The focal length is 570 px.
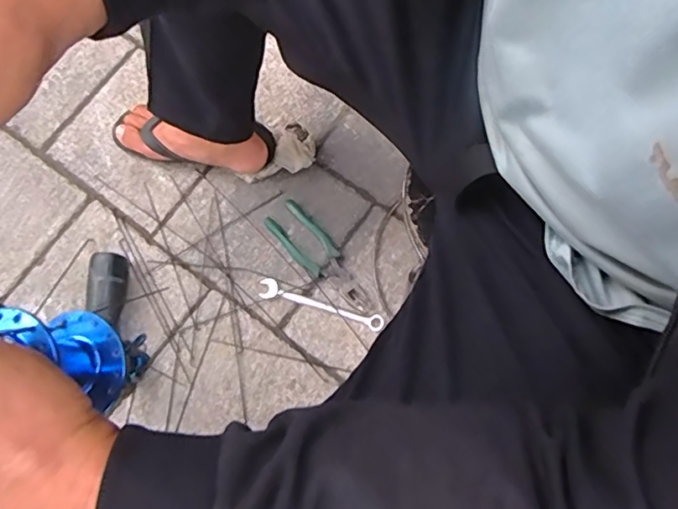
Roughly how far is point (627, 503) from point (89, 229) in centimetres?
86.2

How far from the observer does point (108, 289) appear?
0.814 metres

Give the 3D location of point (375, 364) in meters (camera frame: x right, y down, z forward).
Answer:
(0.024, 0.073, 0.384)

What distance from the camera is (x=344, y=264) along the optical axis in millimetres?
858

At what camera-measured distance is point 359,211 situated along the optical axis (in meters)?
0.884

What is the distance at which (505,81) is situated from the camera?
1.078 feet

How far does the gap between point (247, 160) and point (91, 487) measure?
64.5 centimetres

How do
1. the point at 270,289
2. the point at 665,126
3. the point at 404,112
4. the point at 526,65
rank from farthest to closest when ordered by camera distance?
the point at 270,289 > the point at 404,112 > the point at 526,65 > the point at 665,126

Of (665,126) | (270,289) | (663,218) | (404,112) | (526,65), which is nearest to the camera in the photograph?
(665,126)

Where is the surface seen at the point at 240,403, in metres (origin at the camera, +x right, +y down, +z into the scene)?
(-0.141, 0.213, 0.816)

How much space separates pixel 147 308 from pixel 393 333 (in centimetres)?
55.1

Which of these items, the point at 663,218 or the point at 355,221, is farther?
the point at 355,221

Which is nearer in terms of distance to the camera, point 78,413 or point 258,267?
point 78,413

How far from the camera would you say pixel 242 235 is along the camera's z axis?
885 millimetres

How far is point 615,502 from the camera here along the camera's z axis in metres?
0.204

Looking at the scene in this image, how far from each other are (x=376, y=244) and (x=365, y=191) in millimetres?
88

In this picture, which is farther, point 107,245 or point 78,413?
point 107,245

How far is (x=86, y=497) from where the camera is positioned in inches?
9.45

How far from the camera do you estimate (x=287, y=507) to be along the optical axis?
23.9cm

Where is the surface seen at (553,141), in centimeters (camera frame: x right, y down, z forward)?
(11.7, -6.2, 31.3)

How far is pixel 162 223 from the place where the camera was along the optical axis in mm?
901

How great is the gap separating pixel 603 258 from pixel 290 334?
0.559 m

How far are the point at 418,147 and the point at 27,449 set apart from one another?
354 mm
